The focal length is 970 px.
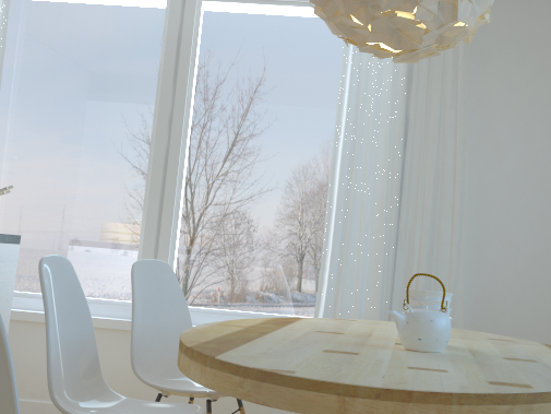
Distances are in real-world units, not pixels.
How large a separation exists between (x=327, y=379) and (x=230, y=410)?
11.5ft

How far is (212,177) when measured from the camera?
548 centimetres

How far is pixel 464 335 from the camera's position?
11.4 feet

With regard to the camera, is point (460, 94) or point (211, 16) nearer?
point (460, 94)

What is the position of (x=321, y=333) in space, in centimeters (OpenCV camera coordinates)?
(14, 39, 304)

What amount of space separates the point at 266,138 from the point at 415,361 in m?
3.18

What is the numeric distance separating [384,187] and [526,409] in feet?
10.6

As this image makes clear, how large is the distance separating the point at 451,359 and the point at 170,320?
158 centimetres

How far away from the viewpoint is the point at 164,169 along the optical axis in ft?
18.1

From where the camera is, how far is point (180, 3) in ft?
18.2

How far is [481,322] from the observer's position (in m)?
5.13

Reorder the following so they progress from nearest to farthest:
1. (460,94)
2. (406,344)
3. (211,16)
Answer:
(406,344), (460,94), (211,16)

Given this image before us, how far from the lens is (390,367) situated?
2.19 meters

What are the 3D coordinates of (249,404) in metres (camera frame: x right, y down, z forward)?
(-0.13, 1.04, 5.28)

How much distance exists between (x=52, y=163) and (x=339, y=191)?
1.68m

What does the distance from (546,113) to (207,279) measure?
207 centimetres

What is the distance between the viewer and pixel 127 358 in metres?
5.39

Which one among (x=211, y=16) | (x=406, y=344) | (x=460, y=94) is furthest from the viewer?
(x=211, y=16)

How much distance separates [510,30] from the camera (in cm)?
520

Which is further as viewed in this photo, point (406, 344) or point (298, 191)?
point (298, 191)

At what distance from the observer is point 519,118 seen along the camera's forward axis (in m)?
5.16

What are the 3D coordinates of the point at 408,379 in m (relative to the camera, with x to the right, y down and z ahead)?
(0.27, 0.35, 1.99)

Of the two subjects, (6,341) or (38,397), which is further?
(38,397)
